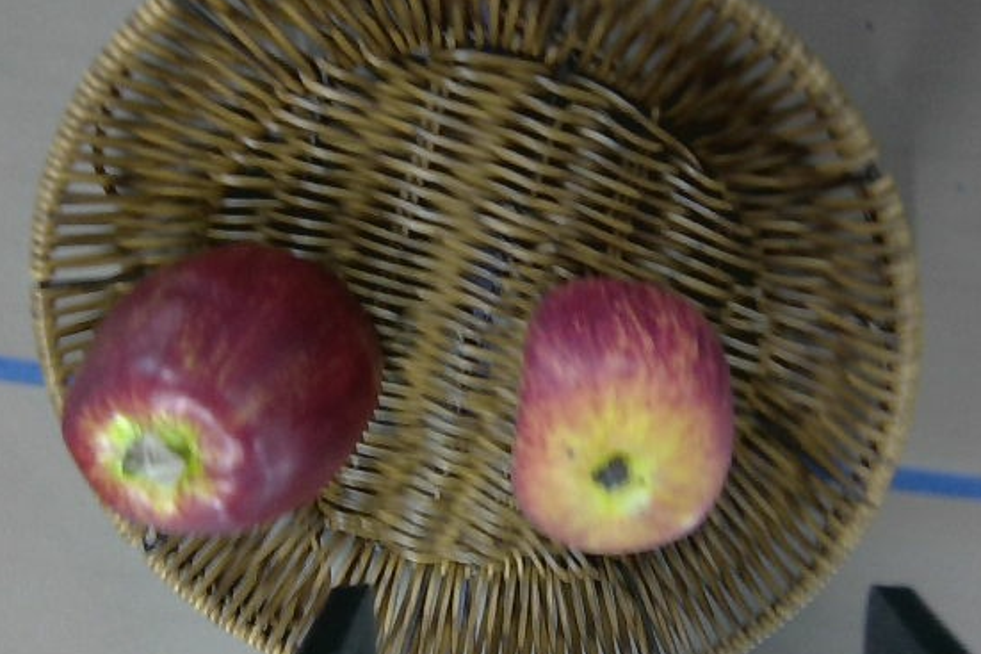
**Edge to edge, how wide is the apple at (624, 428)?
[A] 2.6 centimetres [B] 5.6 centimetres**
B

**What's the camera's distance to the apple at (624, 428)?
[A] 40.8 centimetres [B] 78.2 centimetres [C] 150.0 centimetres [D] 21.3 centimetres**
D

